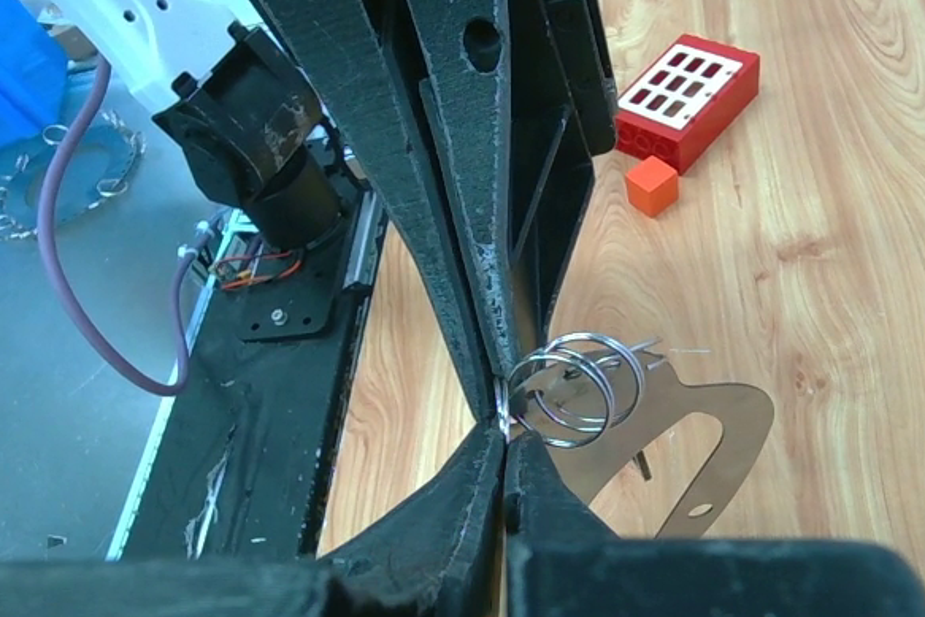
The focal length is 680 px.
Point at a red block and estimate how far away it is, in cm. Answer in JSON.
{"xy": [694, 91], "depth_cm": 46.2}
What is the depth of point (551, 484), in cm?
10.8
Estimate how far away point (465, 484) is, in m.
0.109
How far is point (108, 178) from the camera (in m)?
0.615
